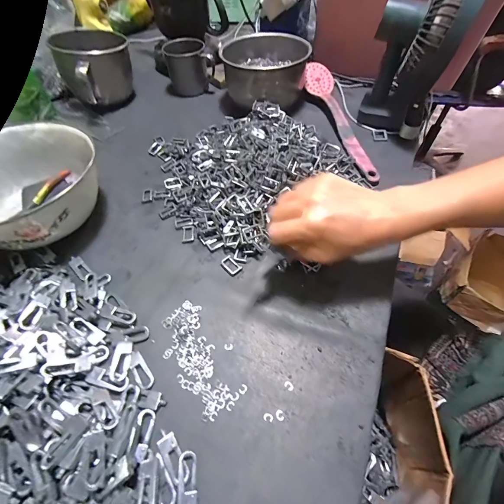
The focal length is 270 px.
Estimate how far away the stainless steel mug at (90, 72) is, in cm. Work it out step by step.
Edge pixels: (56, 66), (132, 66)
Physical size across the line of sight ~ 15.1 cm
Size in the image = 132 - 56 = 76 px
Depth = focal length * physical size / size in the image = 270 * 15.1 / 76 = 53.6 cm
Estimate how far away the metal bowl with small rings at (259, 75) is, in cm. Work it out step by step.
Edge pixels: (218, 52), (312, 52)
Physical size across the line of sight ~ 18.4 cm
Size in the image = 312 - 218 = 94 px
Depth = focal length * physical size / size in the image = 270 * 18.4 / 94 = 52.9 cm
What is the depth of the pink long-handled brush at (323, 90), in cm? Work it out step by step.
Edge pixels: (305, 65), (379, 177)
Physical size across the line of sight ~ 23.8 cm
Size in the image = sqrt((379 - 305)**2 + (177 - 65)**2) = 134 px
Depth = focal length * physical size / size in the image = 270 * 23.8 / 134 = 48.0 cm
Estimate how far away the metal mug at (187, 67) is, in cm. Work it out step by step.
Edge pixels: (184, 37), (184, 97)
Physical size across the line of sight ~ 12.9 cm
Size in the image = 97 - 37 = 60 px
Depth = focal length * physical size / size in the image = 270 * 12.9 / 60 = 58.0 cm
